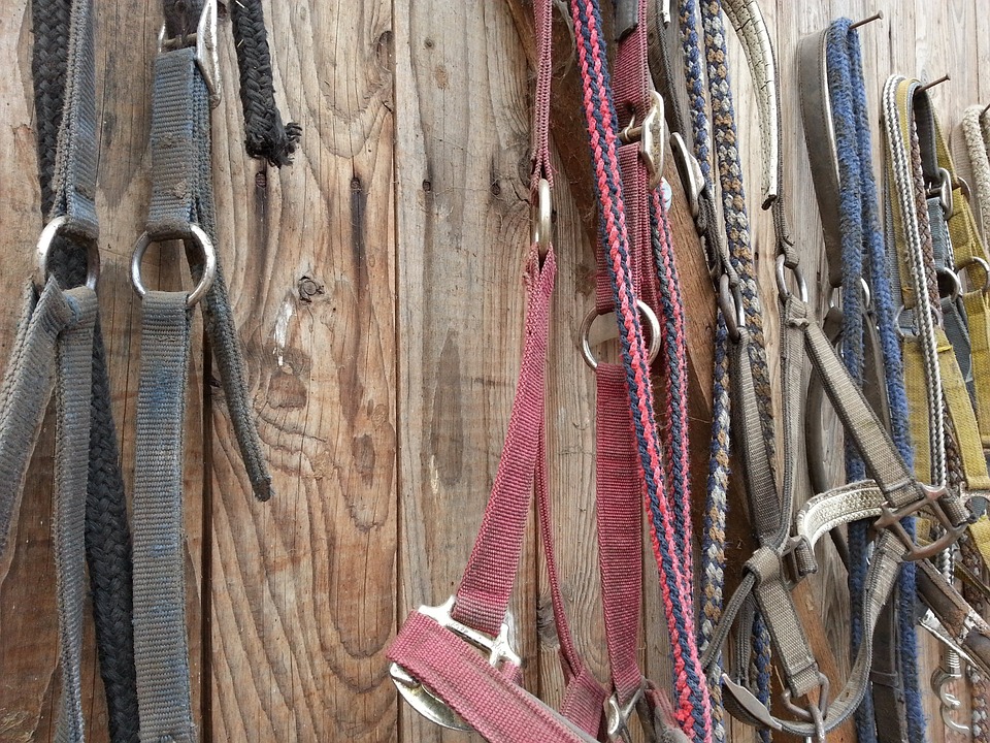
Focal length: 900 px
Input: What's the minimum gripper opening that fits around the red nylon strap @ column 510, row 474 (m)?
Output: 0.022 metres.
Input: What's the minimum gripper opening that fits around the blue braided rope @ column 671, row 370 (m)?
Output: 0.014 metres.
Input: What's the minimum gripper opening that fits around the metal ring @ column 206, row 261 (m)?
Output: 0.049 metres.
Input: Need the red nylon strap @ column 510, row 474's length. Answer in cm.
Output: 24.8 centimetres.
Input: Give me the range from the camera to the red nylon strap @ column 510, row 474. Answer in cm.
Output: 58.4 centimetres.
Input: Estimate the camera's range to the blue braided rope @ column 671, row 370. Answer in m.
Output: 0.660 metres.
